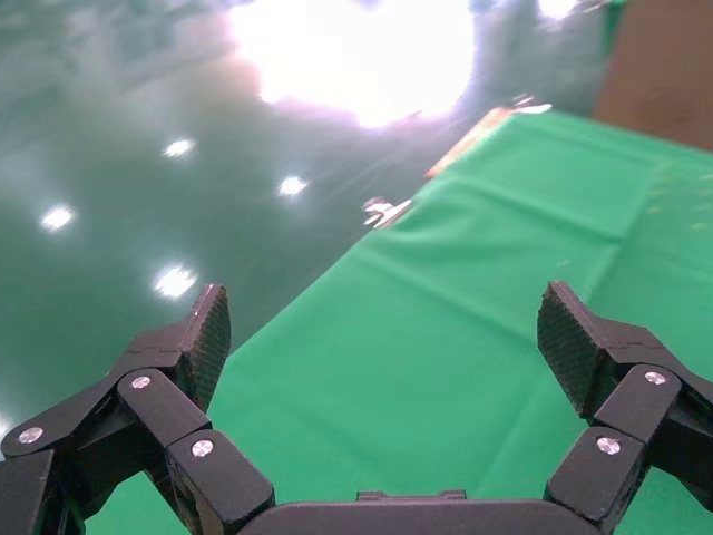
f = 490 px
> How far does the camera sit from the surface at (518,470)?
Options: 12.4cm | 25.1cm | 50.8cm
50.8cm
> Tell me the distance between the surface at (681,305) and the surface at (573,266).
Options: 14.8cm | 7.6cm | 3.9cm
14.8cm
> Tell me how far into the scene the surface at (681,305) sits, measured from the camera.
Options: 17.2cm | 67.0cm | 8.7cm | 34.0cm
67.0cm
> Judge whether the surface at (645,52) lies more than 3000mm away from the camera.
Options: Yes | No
No
